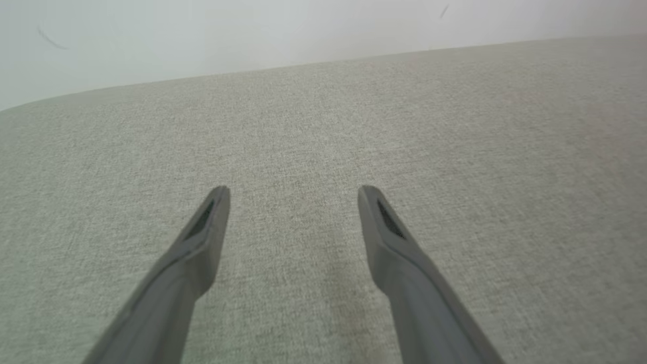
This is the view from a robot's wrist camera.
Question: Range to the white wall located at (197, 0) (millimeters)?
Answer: ~392 millimeters

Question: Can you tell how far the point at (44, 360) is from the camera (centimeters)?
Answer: ~10.4 centimeters

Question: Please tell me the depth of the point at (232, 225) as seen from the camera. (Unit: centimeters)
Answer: ~14.6 centimeters

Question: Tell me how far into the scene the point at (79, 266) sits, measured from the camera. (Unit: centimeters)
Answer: ~13.0 centimeters

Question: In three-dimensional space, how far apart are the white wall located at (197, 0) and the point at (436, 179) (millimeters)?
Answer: ~391 millimeters

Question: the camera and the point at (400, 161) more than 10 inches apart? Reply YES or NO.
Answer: NO

